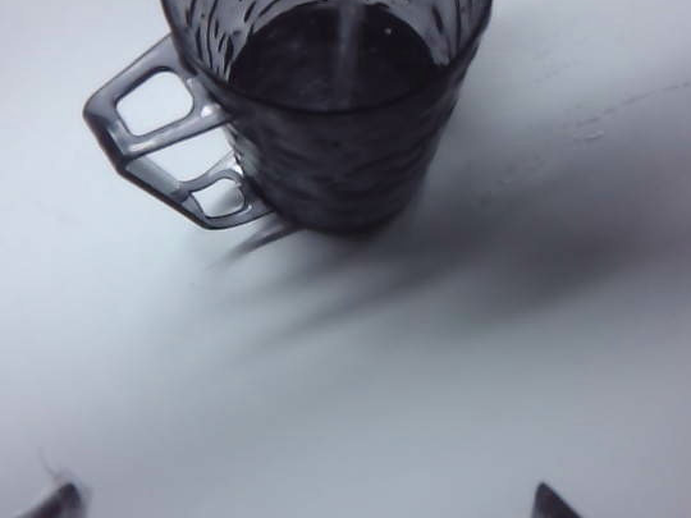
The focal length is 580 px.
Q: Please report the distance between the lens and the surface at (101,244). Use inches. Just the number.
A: 9
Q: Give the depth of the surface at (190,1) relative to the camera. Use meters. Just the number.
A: 0.14
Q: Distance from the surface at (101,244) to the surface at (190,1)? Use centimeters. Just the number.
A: 11
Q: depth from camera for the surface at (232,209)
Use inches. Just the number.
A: 9
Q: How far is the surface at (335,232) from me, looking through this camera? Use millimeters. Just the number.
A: 217
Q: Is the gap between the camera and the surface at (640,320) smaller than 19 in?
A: Yes
